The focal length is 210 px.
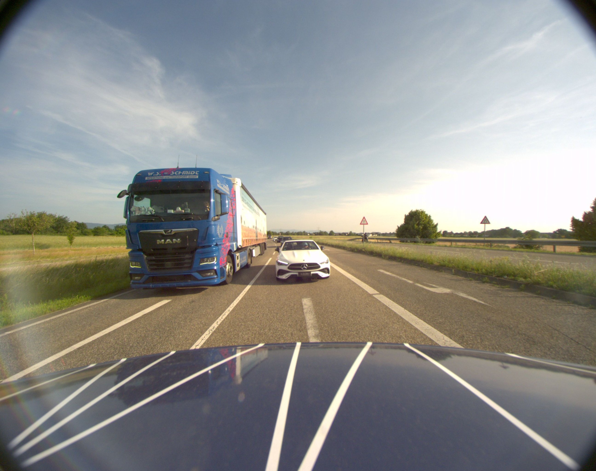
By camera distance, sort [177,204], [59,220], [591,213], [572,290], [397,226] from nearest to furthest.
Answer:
[572,290]
[177,204]
[591,213]
[59,220]
[397,226]

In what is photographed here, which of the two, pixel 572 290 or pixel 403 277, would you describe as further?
pixel 403 277

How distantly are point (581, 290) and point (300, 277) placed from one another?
638 cm

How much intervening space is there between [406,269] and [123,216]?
33.8 feet

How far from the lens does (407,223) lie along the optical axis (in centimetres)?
3403

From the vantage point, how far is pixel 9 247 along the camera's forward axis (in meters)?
30.1

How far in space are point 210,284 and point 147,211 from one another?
10.6 feet

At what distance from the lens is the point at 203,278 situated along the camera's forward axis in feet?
18.6

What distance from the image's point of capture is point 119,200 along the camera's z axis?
5.45 metres

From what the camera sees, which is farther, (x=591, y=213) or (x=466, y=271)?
(x=591, y=213)

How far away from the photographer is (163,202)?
24.3 ft

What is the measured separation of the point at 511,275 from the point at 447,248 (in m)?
15.1

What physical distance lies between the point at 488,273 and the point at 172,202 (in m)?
10.5

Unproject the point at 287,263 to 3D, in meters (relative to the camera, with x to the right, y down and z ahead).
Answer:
(-0.38, 0.83, 6.75)

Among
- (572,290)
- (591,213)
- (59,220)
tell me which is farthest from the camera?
(59,220)

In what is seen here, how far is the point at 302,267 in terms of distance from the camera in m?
6.51

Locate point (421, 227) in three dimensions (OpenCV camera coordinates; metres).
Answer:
(18.30, -1.49, 31.37)

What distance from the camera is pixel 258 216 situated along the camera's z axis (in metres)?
15.4

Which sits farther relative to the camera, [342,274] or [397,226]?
[397,226]

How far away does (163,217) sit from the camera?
6720 mm

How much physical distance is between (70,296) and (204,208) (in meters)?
5.39

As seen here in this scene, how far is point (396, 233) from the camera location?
35.7 meters

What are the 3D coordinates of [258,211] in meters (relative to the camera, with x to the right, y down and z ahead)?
(-2.96, -1.95, 15.22)
